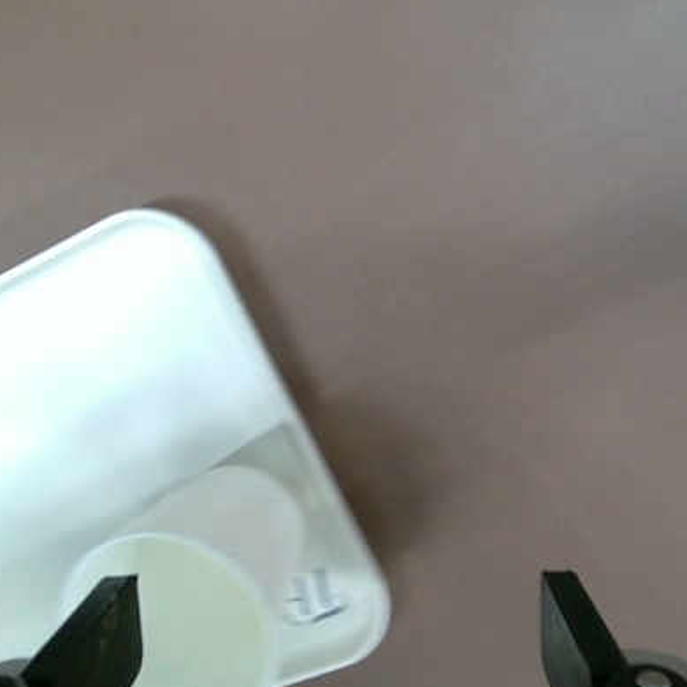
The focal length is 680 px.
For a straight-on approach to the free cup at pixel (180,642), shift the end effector 55 mm to the left and 44 mm down.
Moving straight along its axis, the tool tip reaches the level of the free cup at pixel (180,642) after 49 mm.
